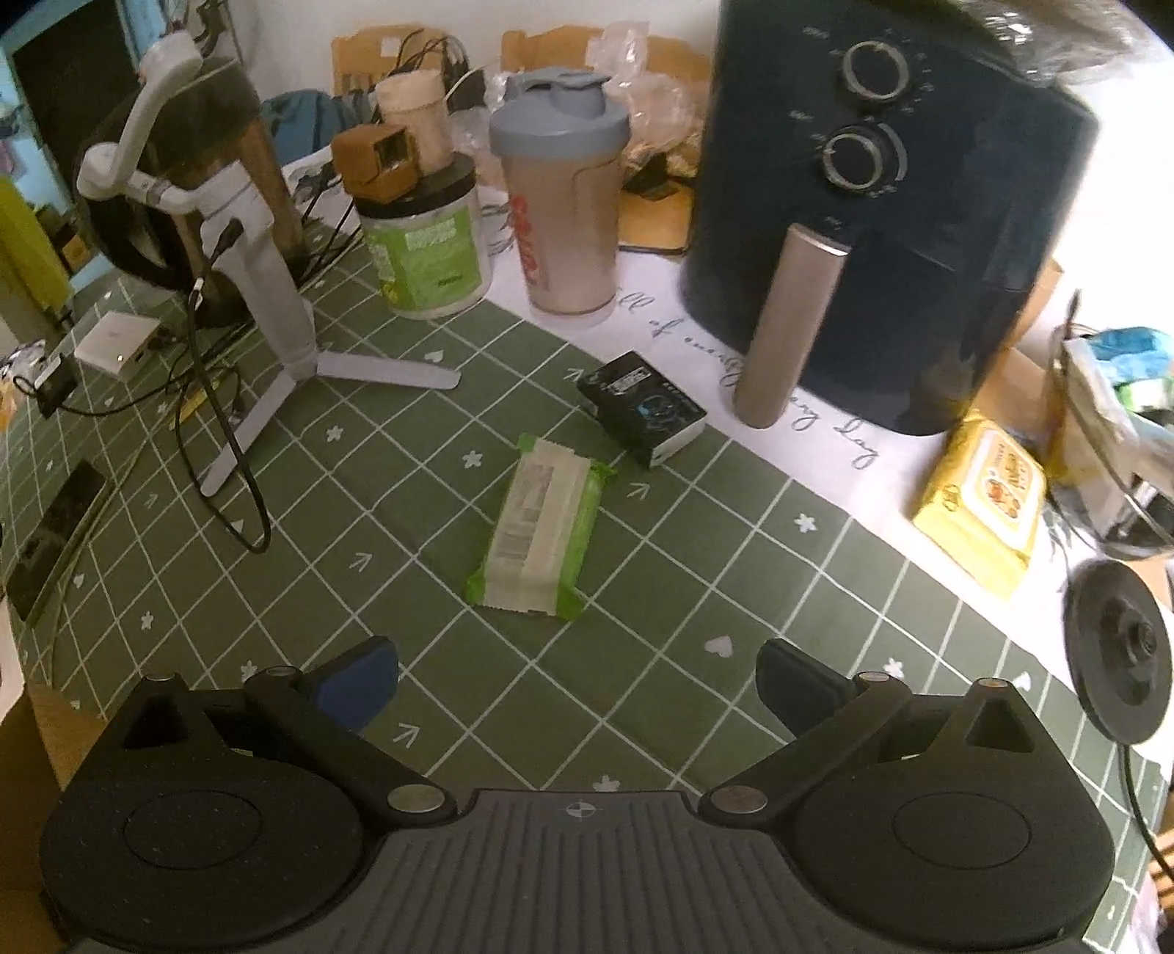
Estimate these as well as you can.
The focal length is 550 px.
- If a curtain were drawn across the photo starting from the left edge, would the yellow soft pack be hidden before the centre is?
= no
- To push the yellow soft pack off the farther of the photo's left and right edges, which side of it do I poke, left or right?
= right
